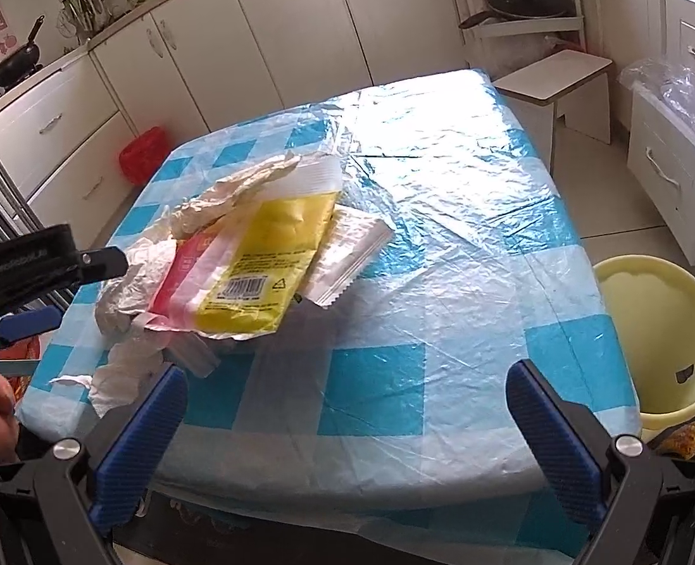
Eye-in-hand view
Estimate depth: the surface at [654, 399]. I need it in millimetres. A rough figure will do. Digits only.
428
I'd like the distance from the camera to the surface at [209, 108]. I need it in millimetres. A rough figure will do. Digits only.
1453
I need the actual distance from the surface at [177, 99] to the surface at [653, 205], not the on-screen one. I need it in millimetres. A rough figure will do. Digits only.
1737
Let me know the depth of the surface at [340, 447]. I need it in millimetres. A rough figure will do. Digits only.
187
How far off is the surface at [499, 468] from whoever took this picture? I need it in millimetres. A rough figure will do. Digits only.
153
